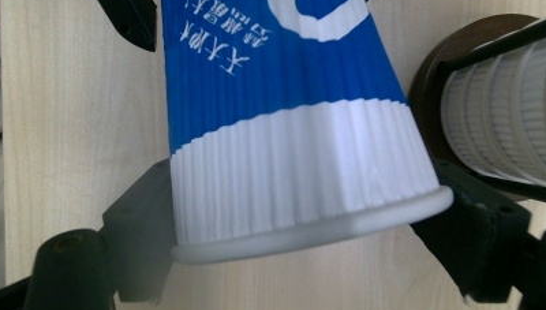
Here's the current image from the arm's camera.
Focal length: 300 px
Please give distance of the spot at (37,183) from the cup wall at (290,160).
185 mm.
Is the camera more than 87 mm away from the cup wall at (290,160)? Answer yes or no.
No.
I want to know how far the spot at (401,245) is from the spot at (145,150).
165 mm.
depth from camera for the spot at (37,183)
169 mm.
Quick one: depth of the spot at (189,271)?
178 mm.
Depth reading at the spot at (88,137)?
169 mm.
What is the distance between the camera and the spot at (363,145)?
50 mm.
